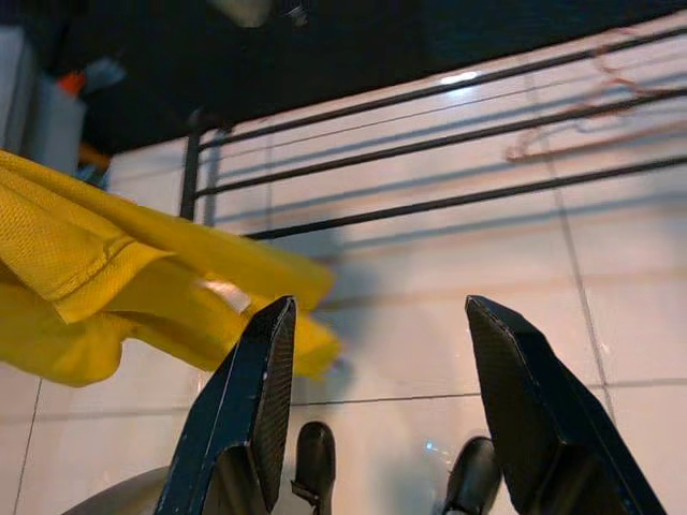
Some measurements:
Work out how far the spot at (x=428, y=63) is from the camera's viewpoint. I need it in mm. 901 millimeters
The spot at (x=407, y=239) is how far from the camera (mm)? 799 millimeters
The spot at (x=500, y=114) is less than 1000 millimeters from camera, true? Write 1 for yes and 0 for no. 1
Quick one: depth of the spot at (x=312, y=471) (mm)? 686 millimeters
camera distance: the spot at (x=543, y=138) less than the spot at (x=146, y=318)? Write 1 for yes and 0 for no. 0
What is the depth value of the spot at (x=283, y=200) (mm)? 903 millimeters
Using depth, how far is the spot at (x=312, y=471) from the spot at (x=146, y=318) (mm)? 459 millimeters
